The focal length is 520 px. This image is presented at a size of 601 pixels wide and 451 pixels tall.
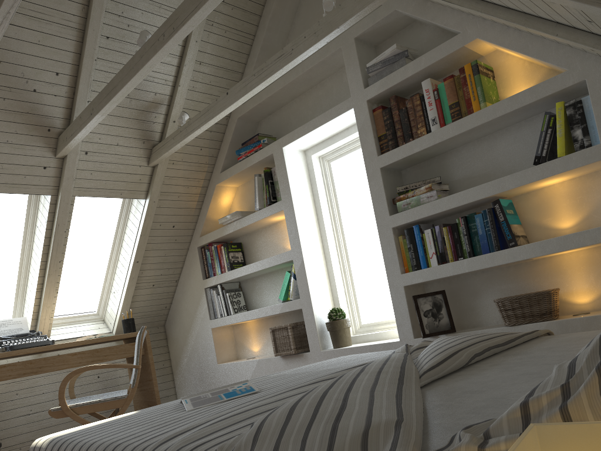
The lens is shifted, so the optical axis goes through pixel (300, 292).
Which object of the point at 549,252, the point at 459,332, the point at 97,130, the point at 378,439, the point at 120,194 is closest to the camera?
the point at 378,439

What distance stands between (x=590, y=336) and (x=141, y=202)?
302cm

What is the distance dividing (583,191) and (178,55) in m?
2.40

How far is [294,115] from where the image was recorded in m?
3.49

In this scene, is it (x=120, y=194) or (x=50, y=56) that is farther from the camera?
(x=120, y=194)

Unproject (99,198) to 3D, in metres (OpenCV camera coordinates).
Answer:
(-1.44, -0.67, 3.69)

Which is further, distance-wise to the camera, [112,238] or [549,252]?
[112,238]

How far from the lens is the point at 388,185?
9.28 ft

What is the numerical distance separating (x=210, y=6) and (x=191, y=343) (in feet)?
9.29

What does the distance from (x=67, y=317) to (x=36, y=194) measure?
1.27 m

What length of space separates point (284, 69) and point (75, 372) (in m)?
1.86

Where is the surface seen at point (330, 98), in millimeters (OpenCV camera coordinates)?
(191, -1222, 3257)

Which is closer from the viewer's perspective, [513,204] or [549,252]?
[549,252]

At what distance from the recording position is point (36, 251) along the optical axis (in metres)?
3.45

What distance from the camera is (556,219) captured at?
2381mm

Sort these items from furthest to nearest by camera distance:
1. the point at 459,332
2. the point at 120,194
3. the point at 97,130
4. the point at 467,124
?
the point at 120,194
the point at 97,130
the point at 459,332
the point at 467,124

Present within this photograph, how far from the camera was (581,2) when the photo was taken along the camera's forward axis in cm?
110

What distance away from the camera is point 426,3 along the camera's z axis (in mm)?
2523

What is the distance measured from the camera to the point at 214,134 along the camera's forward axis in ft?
12.0

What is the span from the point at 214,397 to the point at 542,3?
58.3 inches

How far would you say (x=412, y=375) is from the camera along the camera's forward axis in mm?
1104

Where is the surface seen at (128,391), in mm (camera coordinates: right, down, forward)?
(-1071, 617, 3208)

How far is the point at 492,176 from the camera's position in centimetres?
257
